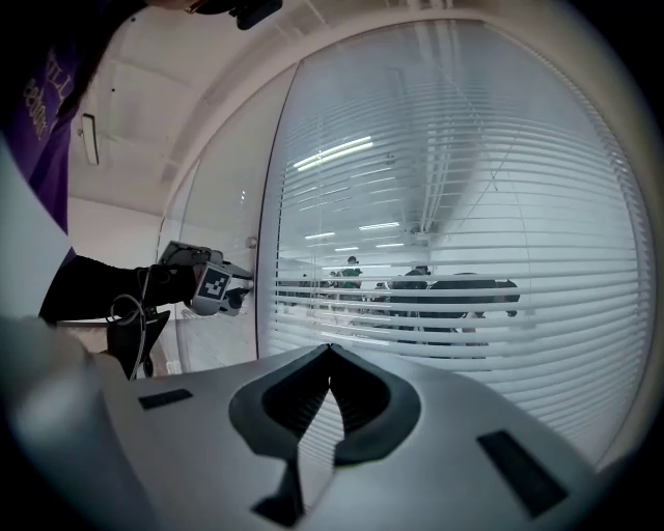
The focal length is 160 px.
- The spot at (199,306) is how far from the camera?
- 19.2 cm.
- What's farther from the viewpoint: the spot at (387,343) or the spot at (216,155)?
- The spot at (216,155).
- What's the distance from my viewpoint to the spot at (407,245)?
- 22.8 cm.
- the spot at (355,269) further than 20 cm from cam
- Yes.
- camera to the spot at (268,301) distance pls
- 35.2 cm.
